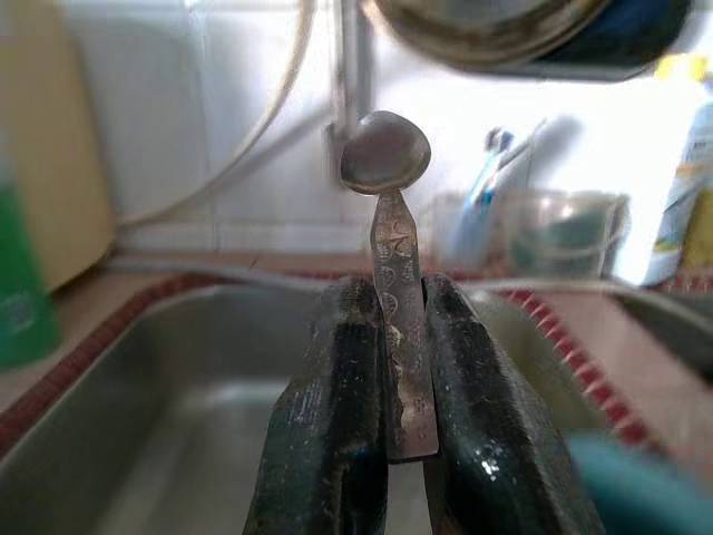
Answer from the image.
[request] I need to know which of the metal spoon located at (389, 223) and the surface at (485, 285) is farther from the camera.
[reply] surface at (485, 285)
[request] For the log: distance between the surface at (475, 255) and the metal spoon located at (389, 223)? Report lengths in inches.
[reply] 16.0
[request] As seen in the photo, which lies farther from the camera: the surface at (225, 159) or the surface at (407, 157)?
[reply] surface at (225, 159)
[request] between the surface at (606, 431) and the surface at (475, 255) which is further from camera
[reply] surface at (475, 255)
[request] distance the surface at (225, 159) and the surface at (467, 113)
Report lengths in inches.
[reply] 11.3
[request] I want to know how far the surface at (467, 113) is from the camera. Report lengths in inches.
[reply] 19.9
[request] Estimate the distance from the camera to the surface at (456, 85). Report lengths in inches.
[reply] 19.5
